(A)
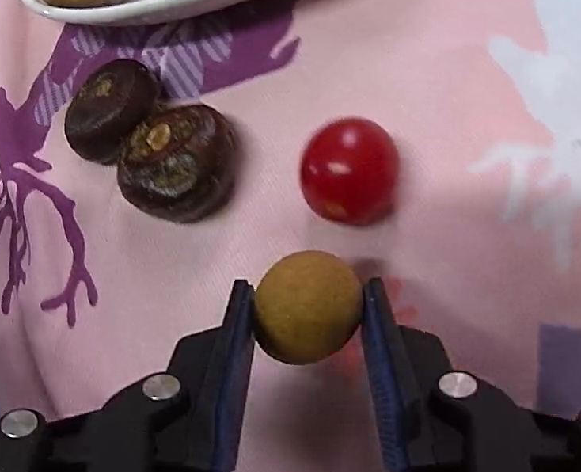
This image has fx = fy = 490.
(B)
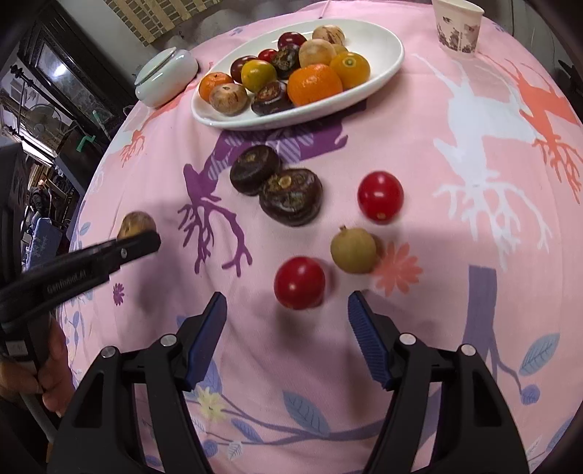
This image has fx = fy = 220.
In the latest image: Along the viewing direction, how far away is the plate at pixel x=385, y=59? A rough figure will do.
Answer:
around 163 mm
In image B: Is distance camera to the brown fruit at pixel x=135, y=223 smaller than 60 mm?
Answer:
no
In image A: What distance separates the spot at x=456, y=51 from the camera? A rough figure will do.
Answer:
around 156 mm
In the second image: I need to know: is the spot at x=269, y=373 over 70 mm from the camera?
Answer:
yes
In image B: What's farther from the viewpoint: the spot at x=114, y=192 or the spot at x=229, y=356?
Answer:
the spot at x=114, y=192
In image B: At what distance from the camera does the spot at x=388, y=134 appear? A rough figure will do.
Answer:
around 153 mm
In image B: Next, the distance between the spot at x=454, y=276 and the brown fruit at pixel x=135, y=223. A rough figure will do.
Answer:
around 230 mm
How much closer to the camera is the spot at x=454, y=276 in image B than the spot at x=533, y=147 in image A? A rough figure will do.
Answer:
31 mm
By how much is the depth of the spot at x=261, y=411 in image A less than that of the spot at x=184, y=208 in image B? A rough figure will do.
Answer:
62 mm
